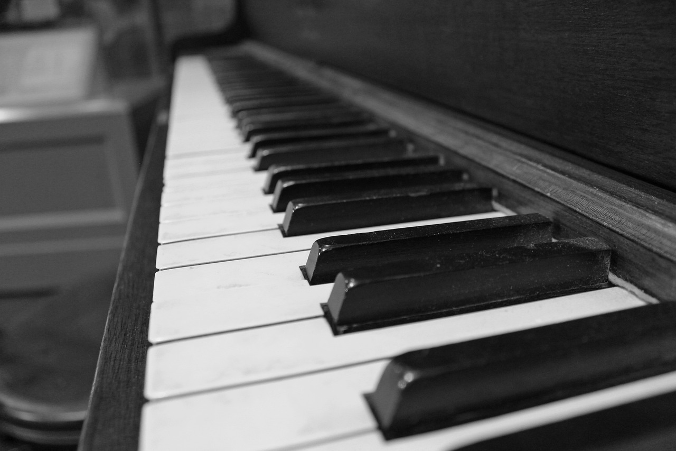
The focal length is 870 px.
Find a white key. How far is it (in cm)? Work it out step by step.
Location: (345, 349)
Endpoints: (149, 373), (639, 301)
Size in the image = √((639 - 149)² + (373 - 301)²) = 495 px
Physical size ≈ 14.7 cm
Distance from the camera = focal length × physical size / size in the image = 870 × 14.7 / 495 = 25.8 cm
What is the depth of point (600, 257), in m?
0.290
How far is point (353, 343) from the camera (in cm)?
25.9
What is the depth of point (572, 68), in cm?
33.6
